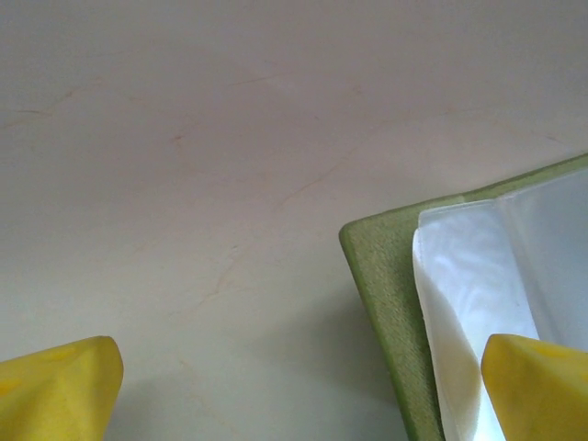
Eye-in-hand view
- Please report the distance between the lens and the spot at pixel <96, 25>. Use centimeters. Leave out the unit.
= 13.6
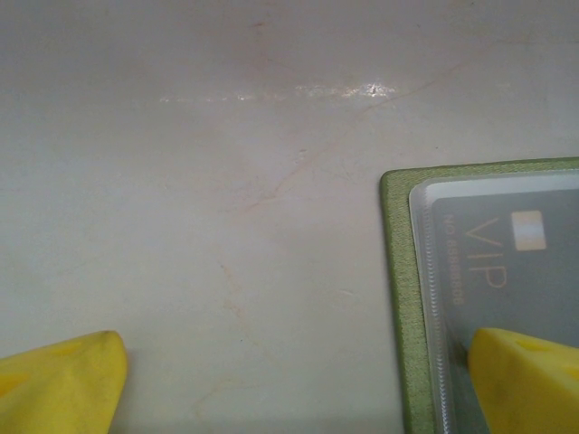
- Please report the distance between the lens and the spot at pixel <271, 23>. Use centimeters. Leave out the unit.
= 11.6
